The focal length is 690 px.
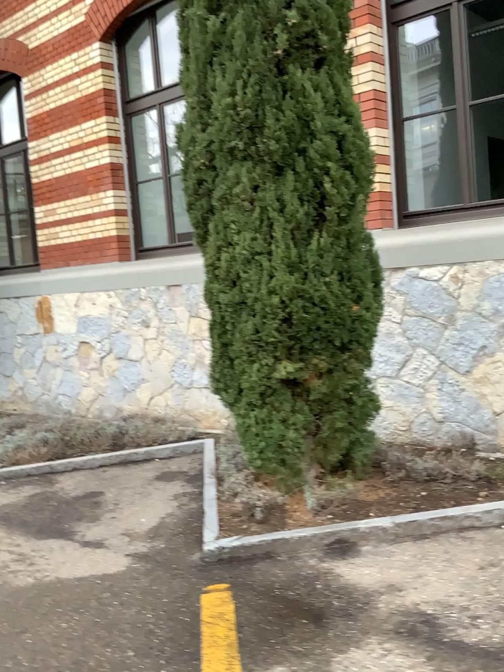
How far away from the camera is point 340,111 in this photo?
3745 millimetres

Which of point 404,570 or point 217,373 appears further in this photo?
point 217,373

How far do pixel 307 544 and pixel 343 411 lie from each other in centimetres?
79

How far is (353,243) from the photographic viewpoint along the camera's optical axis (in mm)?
3871

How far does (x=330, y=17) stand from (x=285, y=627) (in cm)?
305

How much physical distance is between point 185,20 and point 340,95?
937 mm

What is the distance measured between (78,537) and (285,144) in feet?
8.50

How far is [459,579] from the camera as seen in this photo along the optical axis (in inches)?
123

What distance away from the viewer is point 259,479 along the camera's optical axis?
13.6ft

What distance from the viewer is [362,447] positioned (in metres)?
4.19

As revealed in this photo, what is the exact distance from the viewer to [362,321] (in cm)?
399

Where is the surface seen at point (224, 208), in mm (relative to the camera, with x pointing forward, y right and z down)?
(3790, -157, -710)

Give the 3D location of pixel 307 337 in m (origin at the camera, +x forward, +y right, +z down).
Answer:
(3.82, 0.31, 0.01)

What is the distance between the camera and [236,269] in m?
3.81

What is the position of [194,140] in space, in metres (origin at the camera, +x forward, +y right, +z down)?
(3.83, -0.32, -1.10)

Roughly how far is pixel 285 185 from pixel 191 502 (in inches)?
85.7

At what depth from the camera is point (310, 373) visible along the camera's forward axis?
3915mm

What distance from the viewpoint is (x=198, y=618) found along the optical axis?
9.94ft

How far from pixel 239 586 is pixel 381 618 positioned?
0.72 m
